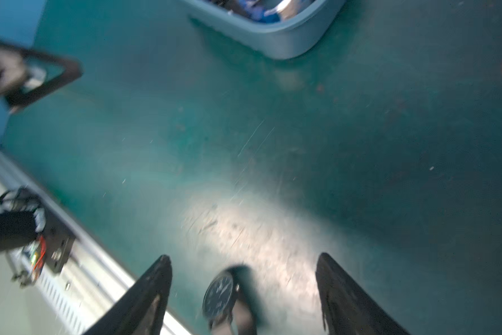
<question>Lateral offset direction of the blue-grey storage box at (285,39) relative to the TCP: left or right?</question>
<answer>right</answer>
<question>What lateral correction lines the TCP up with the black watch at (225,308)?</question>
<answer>left by 0.7 inches</answer>
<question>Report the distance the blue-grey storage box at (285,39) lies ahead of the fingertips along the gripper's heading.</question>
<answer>5.2 inches</answer>
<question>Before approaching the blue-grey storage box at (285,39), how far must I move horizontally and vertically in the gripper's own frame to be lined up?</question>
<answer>right by 1.4 inches, up by 4.1 inches</answer>
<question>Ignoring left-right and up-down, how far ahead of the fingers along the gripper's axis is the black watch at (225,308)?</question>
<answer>1.4 inches</answer>
